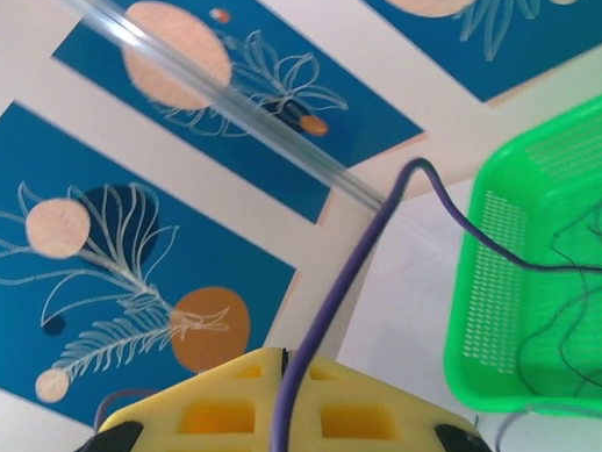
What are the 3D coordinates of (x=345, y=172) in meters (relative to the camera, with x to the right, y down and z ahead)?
(0.100, -0.120, 1.025)

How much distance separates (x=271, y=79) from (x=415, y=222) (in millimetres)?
397

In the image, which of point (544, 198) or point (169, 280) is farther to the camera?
point (169, 280)

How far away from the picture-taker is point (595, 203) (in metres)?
0.59

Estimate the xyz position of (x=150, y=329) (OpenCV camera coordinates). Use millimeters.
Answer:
(-266, 183, 803)

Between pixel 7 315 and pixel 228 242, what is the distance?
39.2cm

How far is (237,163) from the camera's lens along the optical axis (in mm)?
937

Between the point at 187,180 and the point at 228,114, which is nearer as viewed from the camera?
the point at 187,180

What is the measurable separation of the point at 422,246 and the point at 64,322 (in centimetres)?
64.0

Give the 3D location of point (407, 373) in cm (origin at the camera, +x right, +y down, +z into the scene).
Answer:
(16.4, 22.7, 72.0)

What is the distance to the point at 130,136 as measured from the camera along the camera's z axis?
84.3 cm

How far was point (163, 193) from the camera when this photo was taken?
85.4 centimetres

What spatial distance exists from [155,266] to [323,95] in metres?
0.44

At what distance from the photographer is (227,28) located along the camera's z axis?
2.532 feet

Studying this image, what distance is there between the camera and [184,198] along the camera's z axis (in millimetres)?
872

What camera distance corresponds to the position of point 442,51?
0.64m

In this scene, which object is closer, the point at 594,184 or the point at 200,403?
the point at 200,403

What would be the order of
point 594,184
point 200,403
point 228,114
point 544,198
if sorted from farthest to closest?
point 228,114 → point 544,198 → point 594,184 → point 200,403

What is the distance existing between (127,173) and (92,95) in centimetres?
15.9

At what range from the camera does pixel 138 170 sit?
2.757 ft

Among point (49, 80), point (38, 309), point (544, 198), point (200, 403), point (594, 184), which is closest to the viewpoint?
point (200, 403)

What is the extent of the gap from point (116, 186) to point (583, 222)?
734 millimetres

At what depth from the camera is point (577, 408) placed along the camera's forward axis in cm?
39.0
